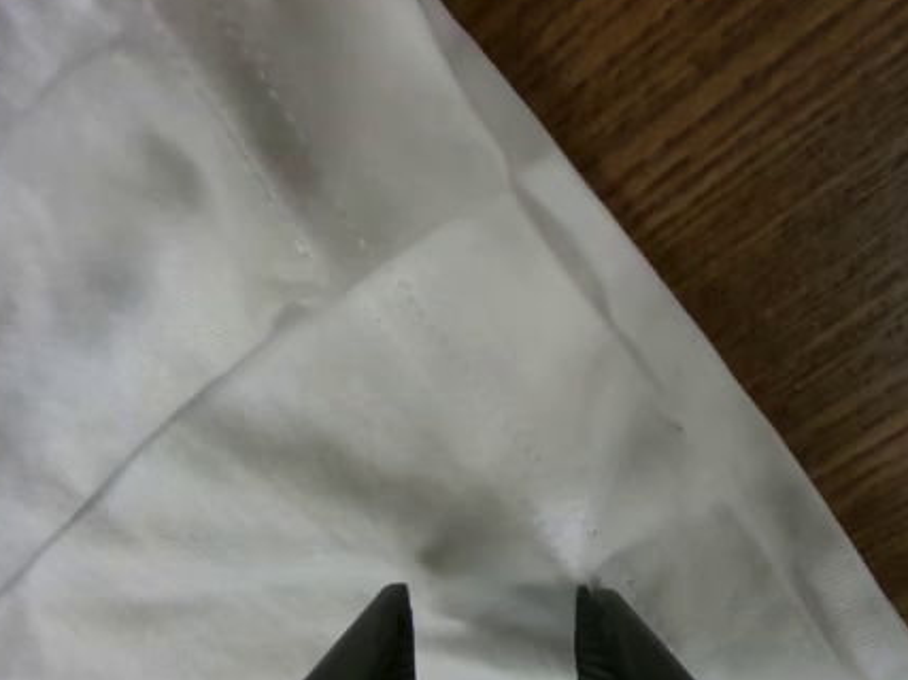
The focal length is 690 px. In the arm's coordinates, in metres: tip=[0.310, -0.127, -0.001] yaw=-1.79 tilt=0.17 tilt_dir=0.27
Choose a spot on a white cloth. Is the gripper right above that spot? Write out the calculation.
White cloth: pixel (277, 360)
Going straight down, the gripper lands at: (514, 579)
Offset right in the picture ≈ -0.033 m
Offset up in the picture ≈ 0.034 m
Picture right, in the arm's axes = (cos(yaw), sin(yaw)) = (cos(-1.79), sin(-1.79)) = (-0.217, -0.976)
Picture up, in the arm's axes = (-sin(yaw), cos(yaw)) = (0.976, -0.217)
Move = offset right · picture right + offset up · picture up = -0.033 · (-0.217, -0.976) + 0.034 · (0.976, -0.217) = (0.040, 0.025) m
Goal = tip + move = (0.310, -0.127) + (0.040, 0.025) = (0.350, -0.102) m
Length of the move = √(0.040² + 0.025²) = 0.047 m
Lined up (within 0.02 m)? 0.047 ≥ 0.02, so no
